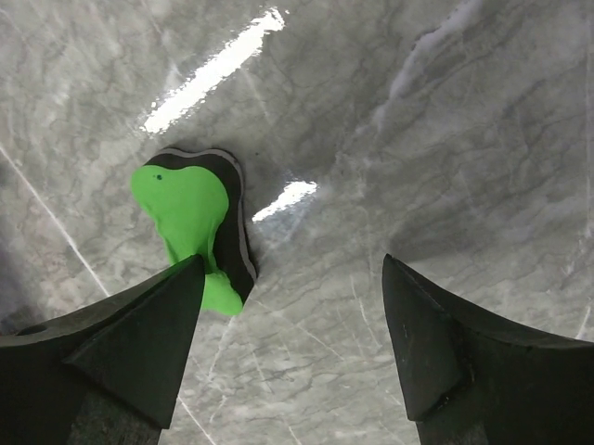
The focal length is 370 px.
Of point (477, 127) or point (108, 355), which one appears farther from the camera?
point (477, 127)

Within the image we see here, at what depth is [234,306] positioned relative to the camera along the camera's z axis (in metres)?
0.161

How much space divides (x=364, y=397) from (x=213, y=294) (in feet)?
0.388

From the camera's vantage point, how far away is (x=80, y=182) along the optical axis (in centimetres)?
16.2

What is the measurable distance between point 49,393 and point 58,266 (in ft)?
0.545

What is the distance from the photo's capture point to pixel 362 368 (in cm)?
19.9

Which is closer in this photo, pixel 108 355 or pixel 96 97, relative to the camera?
pixel 108 355

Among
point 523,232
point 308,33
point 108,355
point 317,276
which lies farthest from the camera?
point 317,276

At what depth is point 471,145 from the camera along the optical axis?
120 mm

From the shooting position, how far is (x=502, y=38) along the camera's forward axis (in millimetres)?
102

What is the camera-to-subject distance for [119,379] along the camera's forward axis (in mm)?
83

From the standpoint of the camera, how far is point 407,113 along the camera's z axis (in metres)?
0.119

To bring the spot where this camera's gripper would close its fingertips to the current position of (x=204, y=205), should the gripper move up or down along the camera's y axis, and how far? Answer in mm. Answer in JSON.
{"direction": "up", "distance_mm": 24}

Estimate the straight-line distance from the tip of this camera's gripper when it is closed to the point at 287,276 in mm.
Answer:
22

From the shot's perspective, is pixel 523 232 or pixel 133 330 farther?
pixel 523 232

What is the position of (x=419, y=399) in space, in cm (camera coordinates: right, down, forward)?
(3.2, 5.1, 10.2)

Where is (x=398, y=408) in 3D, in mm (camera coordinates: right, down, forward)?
(55, 111, 214)

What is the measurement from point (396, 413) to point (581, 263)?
0.137 metres

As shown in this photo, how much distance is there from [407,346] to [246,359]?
0.129 metres

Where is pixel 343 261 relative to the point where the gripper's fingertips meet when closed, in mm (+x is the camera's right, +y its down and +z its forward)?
(22, -1, 9)

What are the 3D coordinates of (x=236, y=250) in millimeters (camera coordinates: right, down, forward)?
(-29, 13, 154)

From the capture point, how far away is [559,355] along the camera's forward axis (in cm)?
4.6

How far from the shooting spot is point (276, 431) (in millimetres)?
259

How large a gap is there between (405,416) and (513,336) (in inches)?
6.92

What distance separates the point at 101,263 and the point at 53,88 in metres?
0.091

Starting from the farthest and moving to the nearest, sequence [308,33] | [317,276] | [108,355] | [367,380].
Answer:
[367,380], [317,276], [308,33], [108,355]

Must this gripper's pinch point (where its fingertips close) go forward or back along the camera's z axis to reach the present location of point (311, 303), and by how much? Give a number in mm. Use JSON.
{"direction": "forward", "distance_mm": 28}
